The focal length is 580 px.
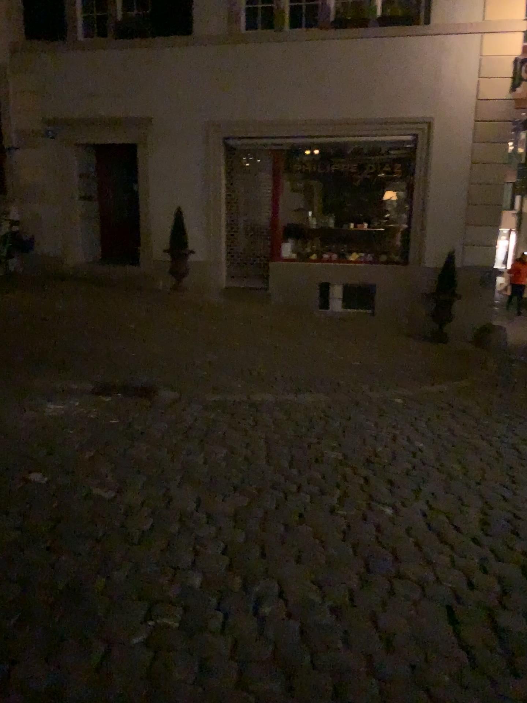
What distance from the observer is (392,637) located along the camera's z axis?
210 centimetres

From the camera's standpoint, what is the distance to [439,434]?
457 centimetres

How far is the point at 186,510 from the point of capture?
9.57 ft

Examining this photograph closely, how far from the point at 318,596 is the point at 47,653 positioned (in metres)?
1.01

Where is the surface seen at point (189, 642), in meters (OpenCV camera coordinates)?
(-0.25, 1.01, 1.96)

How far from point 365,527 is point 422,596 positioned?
0.57m

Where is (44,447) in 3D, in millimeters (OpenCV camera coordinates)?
(-1344, 639, 3582)

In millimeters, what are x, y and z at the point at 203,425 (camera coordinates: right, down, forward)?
(-436, 601, 4277)

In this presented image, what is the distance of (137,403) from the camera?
465cm

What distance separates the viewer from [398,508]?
3170mm

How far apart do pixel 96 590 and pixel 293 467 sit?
1.68 meters

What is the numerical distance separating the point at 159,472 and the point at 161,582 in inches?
44.1

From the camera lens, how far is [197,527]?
276cm

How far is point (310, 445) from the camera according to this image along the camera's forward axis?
4070mm

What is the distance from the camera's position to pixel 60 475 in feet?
10.5

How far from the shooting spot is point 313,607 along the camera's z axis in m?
2.22

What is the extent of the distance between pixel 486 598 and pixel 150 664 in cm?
139
